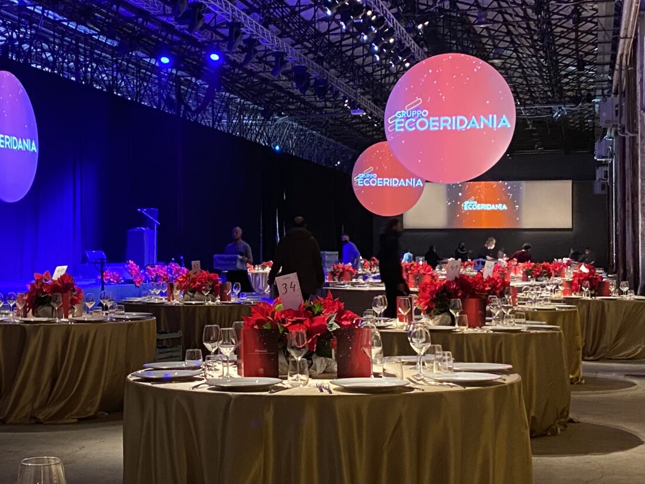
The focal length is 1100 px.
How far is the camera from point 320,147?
40.7m

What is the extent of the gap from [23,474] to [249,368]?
8.45 ft

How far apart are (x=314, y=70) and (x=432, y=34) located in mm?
2733

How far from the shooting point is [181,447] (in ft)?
12.1

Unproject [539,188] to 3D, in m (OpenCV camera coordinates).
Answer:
(6.11, -1.51, 31.81)

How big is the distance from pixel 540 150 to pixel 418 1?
50.0 feet

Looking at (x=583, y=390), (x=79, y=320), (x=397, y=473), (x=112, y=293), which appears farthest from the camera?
(x=112, y=293)

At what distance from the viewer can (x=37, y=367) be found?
7324mm

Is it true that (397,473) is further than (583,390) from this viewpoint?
No

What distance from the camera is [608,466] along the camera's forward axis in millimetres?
5980

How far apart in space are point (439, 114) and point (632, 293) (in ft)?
18.8

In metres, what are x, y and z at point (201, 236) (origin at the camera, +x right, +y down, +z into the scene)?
(-2.66, -0.12, 23.80)

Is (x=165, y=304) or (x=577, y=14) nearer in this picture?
(x=165, y=304)

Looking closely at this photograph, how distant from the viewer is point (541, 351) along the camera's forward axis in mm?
6614

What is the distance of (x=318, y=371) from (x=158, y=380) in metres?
0.58

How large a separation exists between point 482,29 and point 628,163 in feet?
22.5

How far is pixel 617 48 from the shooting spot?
66.2ft

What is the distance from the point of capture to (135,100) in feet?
80.9

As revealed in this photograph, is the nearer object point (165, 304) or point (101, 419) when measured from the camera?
point (101, 419)

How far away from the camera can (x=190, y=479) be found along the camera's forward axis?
3.72 m

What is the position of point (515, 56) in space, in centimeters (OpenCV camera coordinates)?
(469, -457, 2751)

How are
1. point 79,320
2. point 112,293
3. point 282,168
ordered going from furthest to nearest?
point 282,168, point 112,293, point 79,320

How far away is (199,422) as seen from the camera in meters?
3.65
